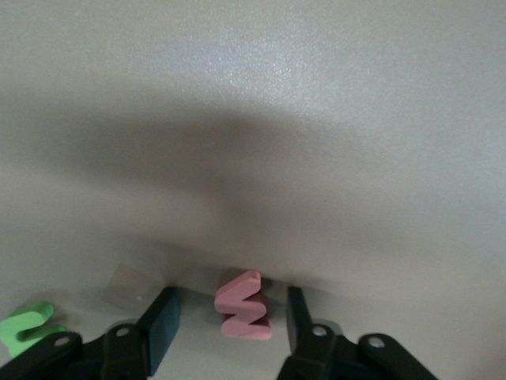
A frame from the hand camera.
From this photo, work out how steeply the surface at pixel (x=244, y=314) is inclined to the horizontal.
Approx. 1 deg.
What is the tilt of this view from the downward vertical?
Approx. 14 deg.
